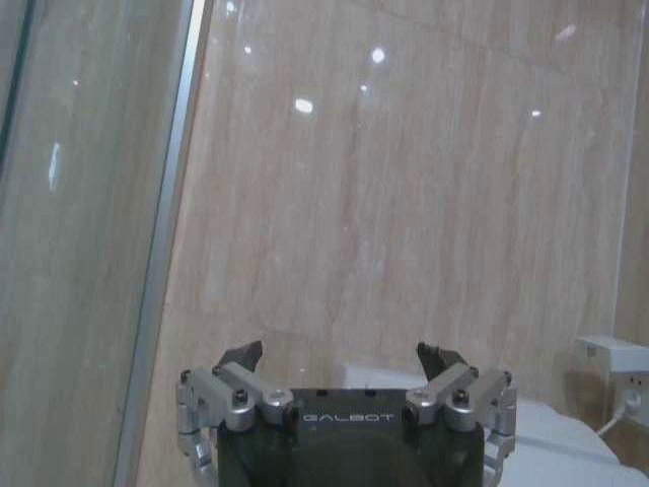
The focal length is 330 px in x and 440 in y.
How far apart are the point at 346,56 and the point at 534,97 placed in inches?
19.02

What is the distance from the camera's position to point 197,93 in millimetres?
713

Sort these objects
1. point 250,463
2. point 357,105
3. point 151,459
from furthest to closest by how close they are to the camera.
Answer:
point 357,105
point 151,459
point 250,463

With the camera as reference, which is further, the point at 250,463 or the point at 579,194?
the point at 579,194

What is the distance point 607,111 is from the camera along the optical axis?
0.835 metres

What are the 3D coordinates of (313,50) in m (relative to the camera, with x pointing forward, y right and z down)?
(0.758, -0.030, -0.347)

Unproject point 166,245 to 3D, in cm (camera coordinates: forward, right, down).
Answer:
(66.6, -32.4, -0.8)

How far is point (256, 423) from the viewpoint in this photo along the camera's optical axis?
116 millimetres

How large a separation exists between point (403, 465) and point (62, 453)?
0.608 m

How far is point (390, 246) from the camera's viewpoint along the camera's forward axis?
29.15 inches

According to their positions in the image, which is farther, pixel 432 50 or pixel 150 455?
pixel 432 50

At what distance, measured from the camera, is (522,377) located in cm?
77.0

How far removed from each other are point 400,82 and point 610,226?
1.949 feet

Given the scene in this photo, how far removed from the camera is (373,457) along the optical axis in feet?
0.343

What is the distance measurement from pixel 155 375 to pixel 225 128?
1.337ft

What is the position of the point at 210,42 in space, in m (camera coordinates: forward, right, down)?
(0.731, -0.259, -0.348)

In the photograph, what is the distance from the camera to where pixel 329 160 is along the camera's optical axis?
0.739m

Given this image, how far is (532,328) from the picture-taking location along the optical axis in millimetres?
778

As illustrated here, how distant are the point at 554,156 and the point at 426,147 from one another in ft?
1.106

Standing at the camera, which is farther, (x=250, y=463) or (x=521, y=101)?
(x=521, y=101)

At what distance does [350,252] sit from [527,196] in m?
0.458

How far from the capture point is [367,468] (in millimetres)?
103

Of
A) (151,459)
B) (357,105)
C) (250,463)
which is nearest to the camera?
(250,463)
